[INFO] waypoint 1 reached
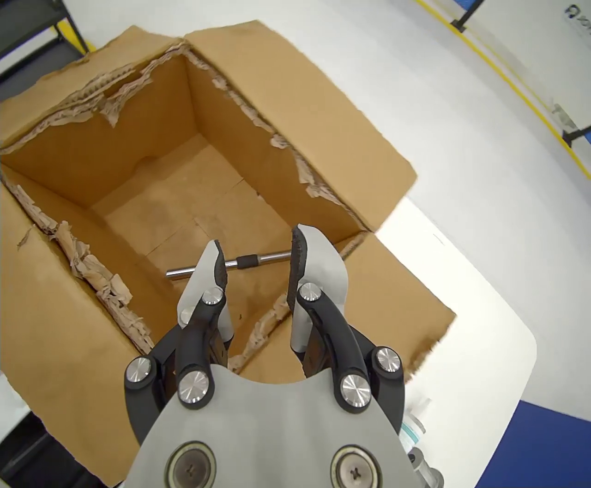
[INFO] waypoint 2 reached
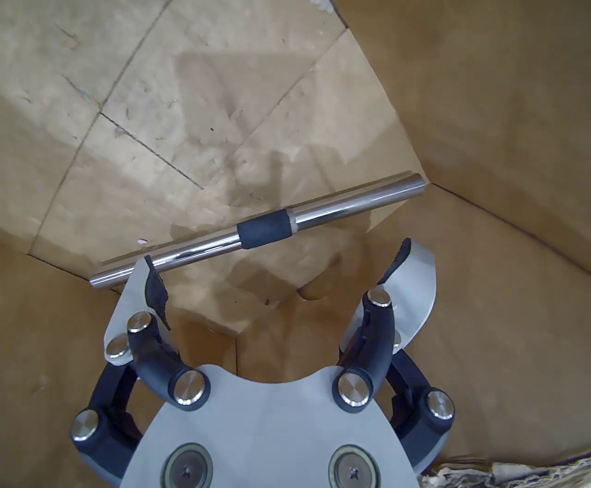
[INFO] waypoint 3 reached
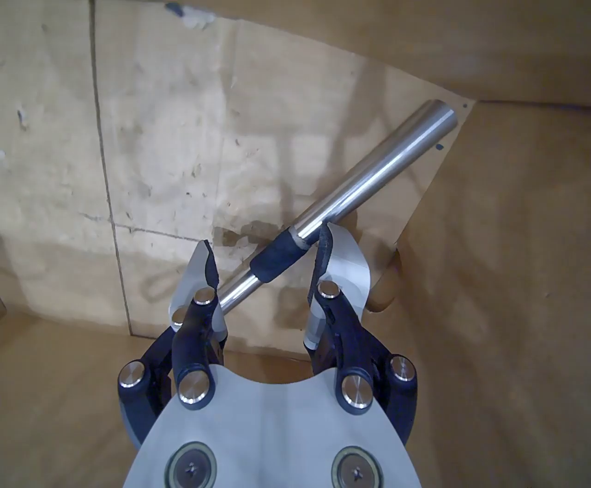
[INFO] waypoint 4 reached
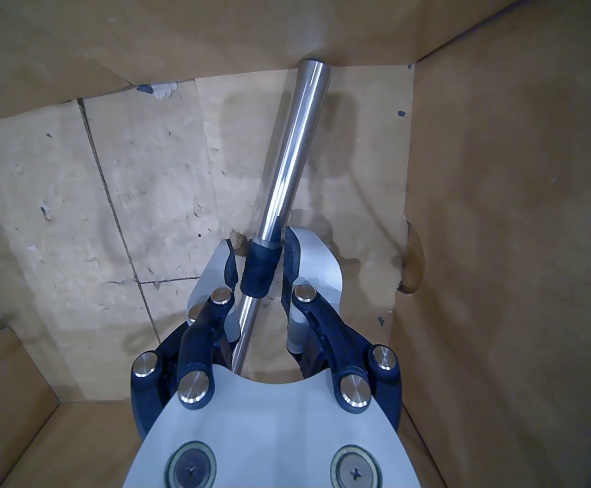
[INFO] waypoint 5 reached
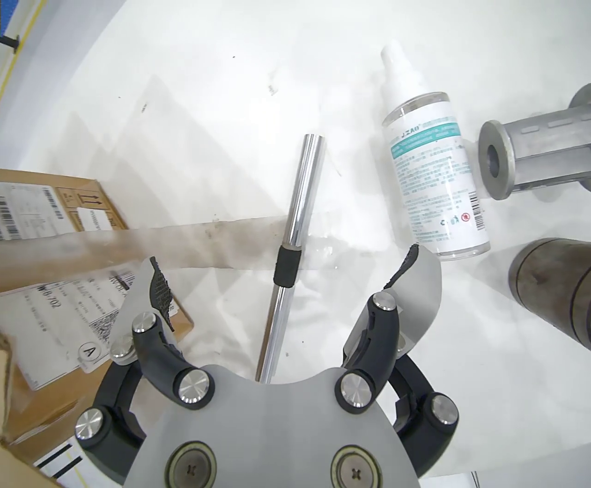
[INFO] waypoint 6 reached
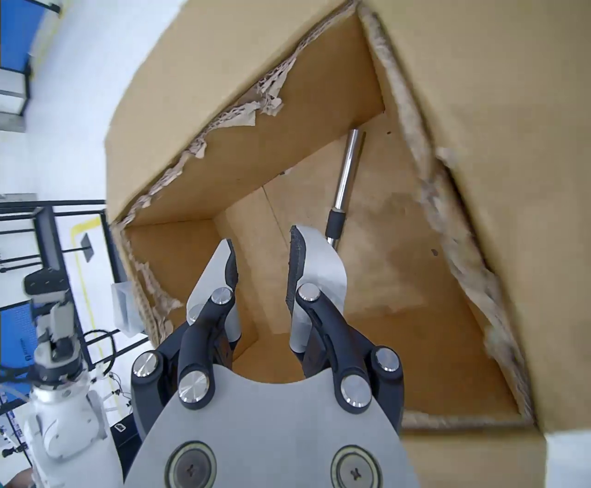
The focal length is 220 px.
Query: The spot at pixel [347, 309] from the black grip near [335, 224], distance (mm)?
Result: 113
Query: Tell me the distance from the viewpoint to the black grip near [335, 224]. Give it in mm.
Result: 263
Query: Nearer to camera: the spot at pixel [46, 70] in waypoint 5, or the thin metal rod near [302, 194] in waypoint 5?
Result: thin metal rod near [302, 194] in waypoint 5
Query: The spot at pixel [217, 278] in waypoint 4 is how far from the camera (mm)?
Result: 107
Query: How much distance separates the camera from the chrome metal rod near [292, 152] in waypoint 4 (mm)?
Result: 123
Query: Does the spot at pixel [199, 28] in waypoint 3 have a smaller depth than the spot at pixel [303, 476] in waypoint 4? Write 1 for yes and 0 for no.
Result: 0
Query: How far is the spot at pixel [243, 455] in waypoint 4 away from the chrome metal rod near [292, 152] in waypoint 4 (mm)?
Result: 123
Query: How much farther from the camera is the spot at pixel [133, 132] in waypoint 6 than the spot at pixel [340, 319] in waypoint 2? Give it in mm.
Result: 63
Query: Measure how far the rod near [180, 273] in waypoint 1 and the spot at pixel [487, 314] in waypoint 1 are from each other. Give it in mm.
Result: 592
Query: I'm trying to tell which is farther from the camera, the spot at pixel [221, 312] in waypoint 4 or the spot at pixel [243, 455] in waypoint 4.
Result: spot at pixel [221, 312] in waypoint 4
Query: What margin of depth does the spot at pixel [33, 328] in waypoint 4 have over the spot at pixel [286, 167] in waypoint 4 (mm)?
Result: 37
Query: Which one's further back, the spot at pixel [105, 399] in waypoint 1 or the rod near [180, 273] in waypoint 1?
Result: rod near [180, 273] in waypoint 1
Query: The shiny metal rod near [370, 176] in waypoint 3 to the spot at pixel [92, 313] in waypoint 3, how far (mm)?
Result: 257
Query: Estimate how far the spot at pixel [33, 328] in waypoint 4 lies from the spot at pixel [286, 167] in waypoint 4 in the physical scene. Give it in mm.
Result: 229
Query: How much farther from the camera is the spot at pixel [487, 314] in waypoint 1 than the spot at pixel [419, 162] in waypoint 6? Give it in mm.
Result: 326
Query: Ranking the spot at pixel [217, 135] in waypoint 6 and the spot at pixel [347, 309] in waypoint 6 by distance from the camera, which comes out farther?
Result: spot at pixel [347, 309] in waypoint 6
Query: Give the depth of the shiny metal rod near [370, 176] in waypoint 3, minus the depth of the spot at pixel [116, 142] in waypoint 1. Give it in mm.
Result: -137
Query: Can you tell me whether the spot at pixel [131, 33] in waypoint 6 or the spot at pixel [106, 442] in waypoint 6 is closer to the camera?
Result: spot at pixel [106, 442] in waypoint 6
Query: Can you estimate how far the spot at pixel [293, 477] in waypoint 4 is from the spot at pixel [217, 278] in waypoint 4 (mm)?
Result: 77
